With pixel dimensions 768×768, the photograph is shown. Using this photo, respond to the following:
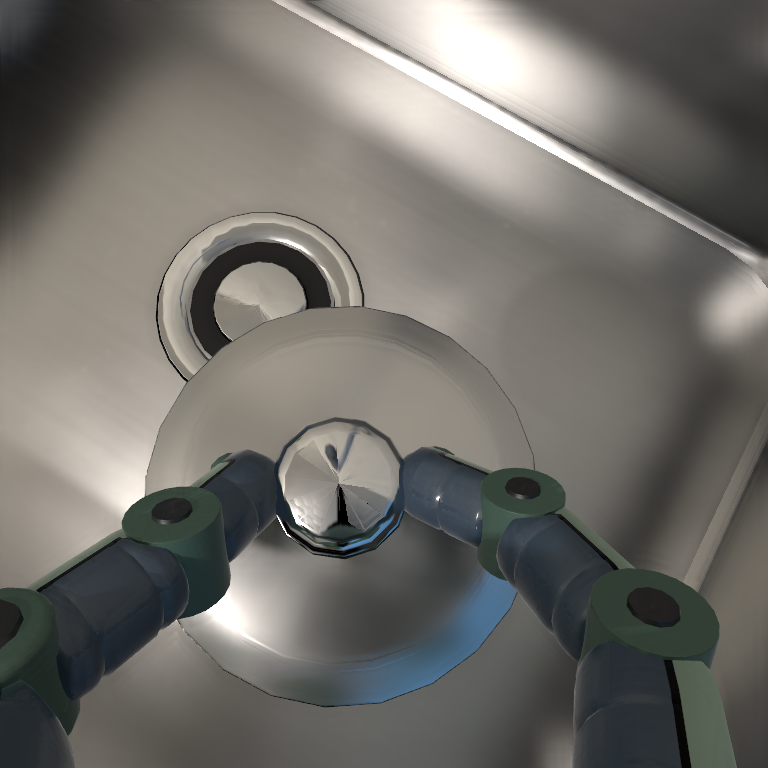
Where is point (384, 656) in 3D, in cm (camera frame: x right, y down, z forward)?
(0.0, 4.3, 9.8)

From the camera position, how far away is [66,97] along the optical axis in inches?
11.54

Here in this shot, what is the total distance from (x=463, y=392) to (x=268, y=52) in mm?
263

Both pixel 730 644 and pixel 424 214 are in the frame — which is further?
pixel 424 214

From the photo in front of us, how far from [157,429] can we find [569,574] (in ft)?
0.742

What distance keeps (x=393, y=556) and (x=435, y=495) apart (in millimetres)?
23

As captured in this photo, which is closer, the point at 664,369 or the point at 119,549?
the point at 119,549

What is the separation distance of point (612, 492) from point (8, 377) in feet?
0.855

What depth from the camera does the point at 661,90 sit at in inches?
9.61

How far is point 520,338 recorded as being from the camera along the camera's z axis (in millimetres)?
274

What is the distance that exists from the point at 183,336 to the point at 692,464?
0.226 m

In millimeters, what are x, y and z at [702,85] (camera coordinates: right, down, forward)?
(120, -113, 233)

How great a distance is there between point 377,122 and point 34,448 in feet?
0.694

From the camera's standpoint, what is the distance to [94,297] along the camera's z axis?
272 mm

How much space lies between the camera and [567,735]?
0.239m

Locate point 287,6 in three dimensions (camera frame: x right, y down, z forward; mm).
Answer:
(-48, -188, 308)

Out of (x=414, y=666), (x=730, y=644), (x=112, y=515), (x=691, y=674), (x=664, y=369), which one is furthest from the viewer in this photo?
(x=664, y=369)

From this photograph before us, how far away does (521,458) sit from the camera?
0.107 m

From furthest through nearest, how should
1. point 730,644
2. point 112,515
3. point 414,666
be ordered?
point 112,515 → point 730,644 → point 414,666

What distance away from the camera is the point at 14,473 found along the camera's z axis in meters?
0.254

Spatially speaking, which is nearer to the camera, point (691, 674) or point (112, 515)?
point (691, 674)

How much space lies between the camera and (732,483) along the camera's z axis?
0.861 feet

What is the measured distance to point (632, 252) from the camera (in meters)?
0.285
